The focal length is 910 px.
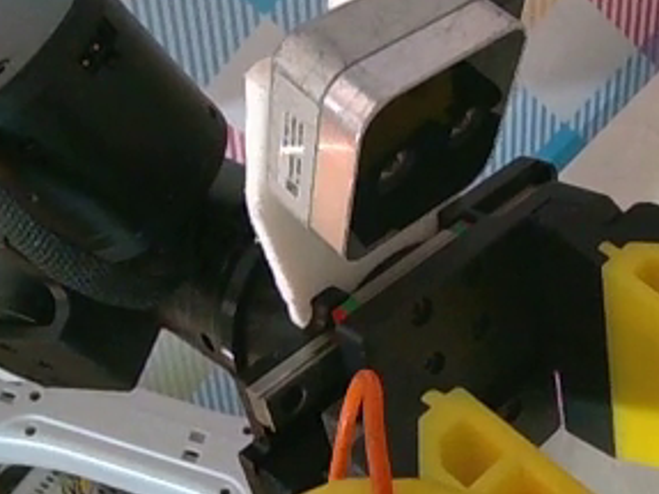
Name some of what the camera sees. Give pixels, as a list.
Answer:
- orange cable [377,440]

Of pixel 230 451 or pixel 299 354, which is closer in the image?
pixel 299 354

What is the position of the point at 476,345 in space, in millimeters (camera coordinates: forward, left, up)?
(201, -33, -22)

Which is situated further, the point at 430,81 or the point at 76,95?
the point at 76,95

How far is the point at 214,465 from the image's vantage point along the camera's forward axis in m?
0.488

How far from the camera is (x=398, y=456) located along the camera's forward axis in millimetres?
165

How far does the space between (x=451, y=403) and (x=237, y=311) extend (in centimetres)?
7.9

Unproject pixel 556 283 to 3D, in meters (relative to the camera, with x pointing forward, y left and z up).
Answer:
(0.206, -0.052, -0.008)

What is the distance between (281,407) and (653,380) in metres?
0.080

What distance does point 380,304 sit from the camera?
188mm

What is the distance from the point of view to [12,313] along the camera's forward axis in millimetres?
287

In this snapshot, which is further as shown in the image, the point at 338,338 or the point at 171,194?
the point at 171,194

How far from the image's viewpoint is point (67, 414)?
50.2 cm

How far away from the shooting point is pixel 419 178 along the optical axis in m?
0.169

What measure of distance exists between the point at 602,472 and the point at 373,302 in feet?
1.300

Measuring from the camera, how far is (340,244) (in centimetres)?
16.8

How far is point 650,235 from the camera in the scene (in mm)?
197

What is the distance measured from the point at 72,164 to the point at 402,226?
0.264 feet
